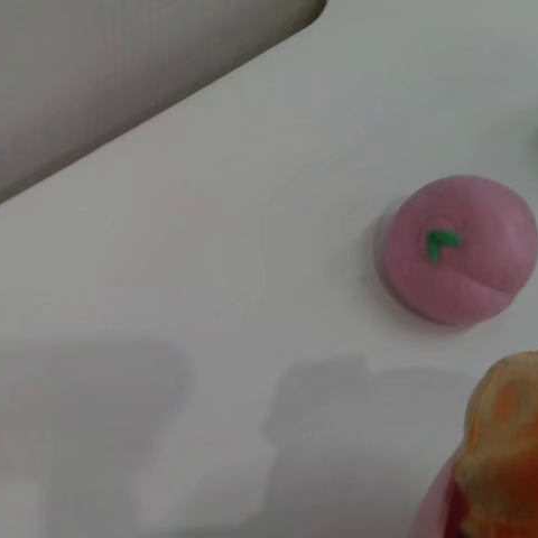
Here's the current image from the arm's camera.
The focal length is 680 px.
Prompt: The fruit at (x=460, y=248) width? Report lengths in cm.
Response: Around 6.1cm across.

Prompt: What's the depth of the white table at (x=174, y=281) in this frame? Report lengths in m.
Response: It's about 0.304m away.

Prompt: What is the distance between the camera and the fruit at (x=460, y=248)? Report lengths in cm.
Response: Estimated at 28.2cm.

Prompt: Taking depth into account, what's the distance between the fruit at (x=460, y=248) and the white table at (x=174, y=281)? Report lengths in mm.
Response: Somewhere around 122mm.

